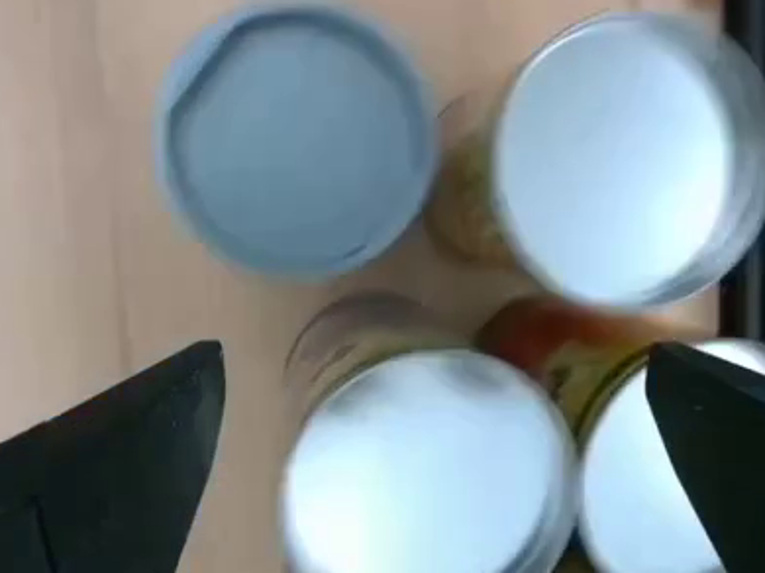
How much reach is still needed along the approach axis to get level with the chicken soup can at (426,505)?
~3cm.
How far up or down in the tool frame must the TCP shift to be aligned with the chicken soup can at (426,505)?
Down by 6cm.
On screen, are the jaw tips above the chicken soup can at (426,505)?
Yes.
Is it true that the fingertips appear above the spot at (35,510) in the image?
Yes.
